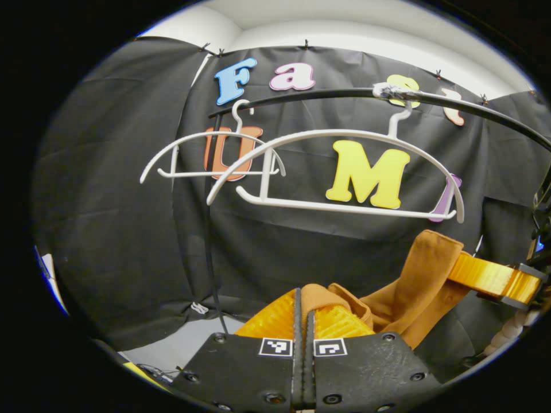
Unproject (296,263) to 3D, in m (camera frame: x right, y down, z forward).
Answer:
(0.094, 0.313, 0.843)

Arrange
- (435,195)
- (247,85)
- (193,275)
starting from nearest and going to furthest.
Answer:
(435,195) < (247,85) < (193,275)

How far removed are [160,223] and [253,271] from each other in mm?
565

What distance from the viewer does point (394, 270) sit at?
2.397ft

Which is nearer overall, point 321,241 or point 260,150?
point 260,150

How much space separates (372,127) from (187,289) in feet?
4.598

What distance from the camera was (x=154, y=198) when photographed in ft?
2.508

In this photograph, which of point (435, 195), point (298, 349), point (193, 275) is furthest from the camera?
point (193, 275)

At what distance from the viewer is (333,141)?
683 mm

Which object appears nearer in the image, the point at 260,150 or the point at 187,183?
the point at 260,150

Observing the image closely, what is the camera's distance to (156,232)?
78.9cm

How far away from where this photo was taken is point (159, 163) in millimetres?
751

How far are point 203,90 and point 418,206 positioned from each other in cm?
125.8

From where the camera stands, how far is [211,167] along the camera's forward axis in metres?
0.437

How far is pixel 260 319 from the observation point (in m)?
0.089

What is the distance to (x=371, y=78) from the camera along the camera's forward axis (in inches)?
22.00

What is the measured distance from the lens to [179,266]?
0.905m

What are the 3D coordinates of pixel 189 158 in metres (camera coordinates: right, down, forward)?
(-0.448, -0.277, 0.842)

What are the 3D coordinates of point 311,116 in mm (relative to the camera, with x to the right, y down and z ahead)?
(140, -441, 687)

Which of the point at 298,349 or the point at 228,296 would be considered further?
the point at 228,296

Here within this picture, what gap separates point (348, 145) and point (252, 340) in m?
0.753

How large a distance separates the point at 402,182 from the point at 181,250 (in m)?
1.202

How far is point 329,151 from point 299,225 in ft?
1.253
